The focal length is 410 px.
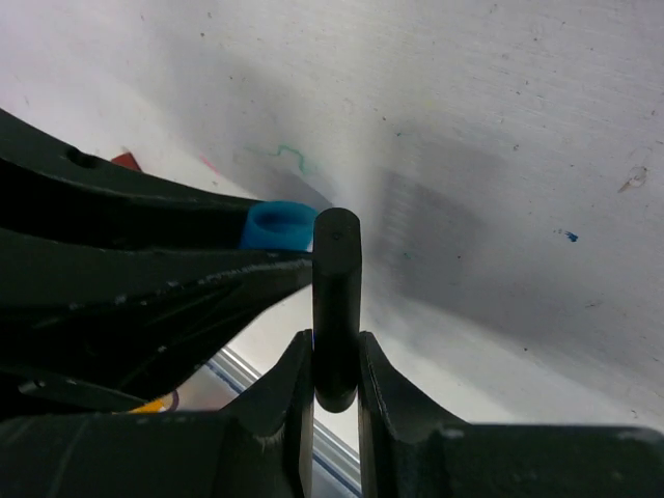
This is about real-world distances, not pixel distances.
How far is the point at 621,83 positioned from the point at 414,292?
9.3 centimetres

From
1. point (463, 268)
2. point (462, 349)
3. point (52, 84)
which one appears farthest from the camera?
point (52, 84)

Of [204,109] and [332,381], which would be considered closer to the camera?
[332,381]

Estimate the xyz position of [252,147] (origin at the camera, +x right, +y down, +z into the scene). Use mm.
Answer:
(-36, -44, 167)

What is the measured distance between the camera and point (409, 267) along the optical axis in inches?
5.85

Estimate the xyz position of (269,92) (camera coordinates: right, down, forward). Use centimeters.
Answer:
(-2.5, -5.7, 14.2)

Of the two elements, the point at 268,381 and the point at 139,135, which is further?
the point at 139,135

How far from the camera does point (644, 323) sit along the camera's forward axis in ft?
0.342

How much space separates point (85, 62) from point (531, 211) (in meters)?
0.235

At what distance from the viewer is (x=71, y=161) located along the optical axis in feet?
0.369

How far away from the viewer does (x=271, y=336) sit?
0.891 feet

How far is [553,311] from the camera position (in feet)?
0.394

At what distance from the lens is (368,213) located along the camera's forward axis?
0.146m

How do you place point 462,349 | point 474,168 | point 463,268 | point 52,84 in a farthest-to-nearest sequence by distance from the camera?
point 52,84 → point 462,349 → point 463,268 → point 474,168

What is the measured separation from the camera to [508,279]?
4.88 inches

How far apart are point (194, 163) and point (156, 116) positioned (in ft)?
0.097

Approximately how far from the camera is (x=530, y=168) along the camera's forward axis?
100mm

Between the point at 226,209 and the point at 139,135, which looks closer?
the point at 226,209

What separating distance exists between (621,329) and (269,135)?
0.131m

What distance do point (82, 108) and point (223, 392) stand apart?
0.963 feet

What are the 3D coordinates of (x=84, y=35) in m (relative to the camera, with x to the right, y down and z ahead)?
(-0.127, -0.109, 0.200)

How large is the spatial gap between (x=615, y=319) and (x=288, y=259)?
0.319 ft

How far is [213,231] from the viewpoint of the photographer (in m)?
0.143
